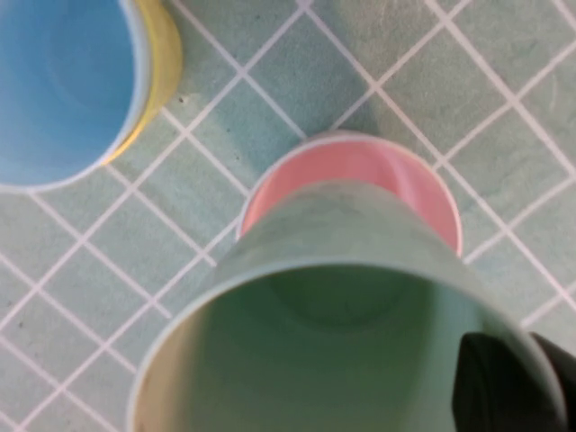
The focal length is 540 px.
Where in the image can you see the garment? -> No garment visible.
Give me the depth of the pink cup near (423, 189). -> 23.5 centimeters.
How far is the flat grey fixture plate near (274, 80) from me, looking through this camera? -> Not visible.
